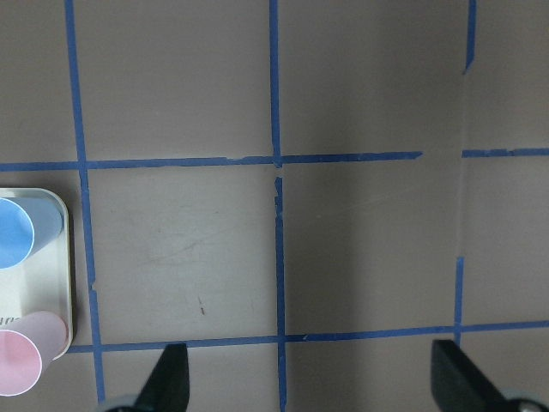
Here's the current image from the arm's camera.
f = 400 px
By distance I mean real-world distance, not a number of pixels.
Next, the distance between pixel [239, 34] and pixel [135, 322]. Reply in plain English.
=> About 387 millimetres, straight-line.
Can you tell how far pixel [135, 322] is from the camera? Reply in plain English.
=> The camera is 520 millimetres from pixel [135, 322].
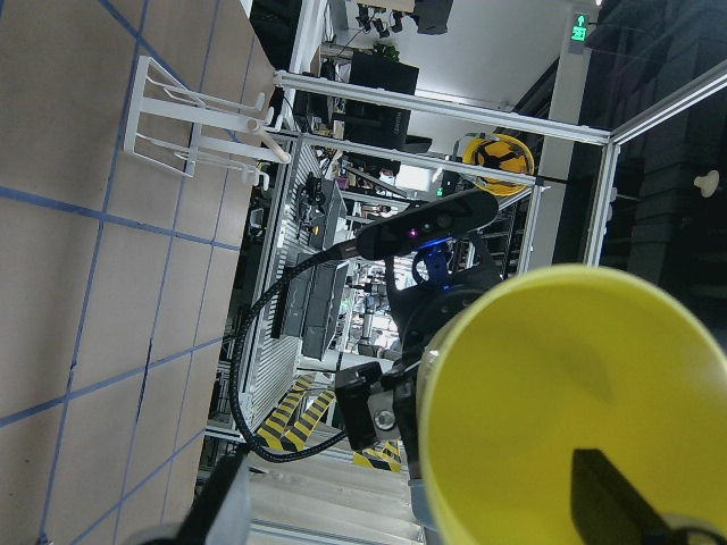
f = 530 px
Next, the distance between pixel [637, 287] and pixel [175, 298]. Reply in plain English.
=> About 956 millimetres, straight-line.
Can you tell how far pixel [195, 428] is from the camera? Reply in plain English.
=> The camera is 1302 millimetres from pixel [195, 428].
